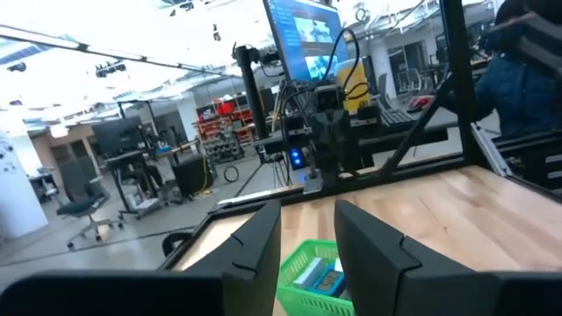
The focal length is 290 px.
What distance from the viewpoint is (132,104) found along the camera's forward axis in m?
5.02

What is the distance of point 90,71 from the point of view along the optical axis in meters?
4.85

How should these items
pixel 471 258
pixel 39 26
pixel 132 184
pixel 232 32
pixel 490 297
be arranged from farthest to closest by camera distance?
pixel 232 32, pixel 132 184, pixel 39 26, pixel 471 258, pixel 490 297

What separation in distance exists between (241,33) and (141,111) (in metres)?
2.25

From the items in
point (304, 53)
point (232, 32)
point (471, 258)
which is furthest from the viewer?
point (232, 32)

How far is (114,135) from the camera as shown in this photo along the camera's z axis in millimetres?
3914

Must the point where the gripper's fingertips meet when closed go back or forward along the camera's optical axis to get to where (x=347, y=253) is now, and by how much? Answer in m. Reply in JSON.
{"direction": "back", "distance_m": 0.019}

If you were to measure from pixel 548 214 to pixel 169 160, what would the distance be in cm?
490.7

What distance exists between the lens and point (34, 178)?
4991 mm

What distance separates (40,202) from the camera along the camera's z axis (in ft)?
16.55

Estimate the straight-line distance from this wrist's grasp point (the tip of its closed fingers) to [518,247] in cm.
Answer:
42.6

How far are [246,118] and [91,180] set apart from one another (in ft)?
8.50

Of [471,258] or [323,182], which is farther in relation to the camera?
[323,182]

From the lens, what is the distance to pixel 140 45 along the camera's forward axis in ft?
14.58

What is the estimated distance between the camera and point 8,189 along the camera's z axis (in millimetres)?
4532

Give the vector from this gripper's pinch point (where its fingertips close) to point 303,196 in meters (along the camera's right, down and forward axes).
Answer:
(0.044, 0.077, 0.666)

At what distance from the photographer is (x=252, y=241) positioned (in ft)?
0.23

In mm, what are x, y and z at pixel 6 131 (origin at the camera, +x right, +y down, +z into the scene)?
(-4687, -499, 4770)

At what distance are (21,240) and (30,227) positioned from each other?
225 mm

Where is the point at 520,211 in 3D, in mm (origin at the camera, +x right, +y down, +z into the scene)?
(390, 83, 463)

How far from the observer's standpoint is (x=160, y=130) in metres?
4.97

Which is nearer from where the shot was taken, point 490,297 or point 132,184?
point 490,297

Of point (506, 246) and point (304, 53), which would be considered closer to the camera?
point (506, 246)

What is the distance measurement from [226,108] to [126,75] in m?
1.83

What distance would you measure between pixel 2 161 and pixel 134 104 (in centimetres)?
218.5

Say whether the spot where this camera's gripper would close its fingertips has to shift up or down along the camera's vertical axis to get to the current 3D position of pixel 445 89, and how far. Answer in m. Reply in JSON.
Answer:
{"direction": "up", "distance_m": 0.188}

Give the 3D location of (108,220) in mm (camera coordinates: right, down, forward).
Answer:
(-2513, 863, 4050)
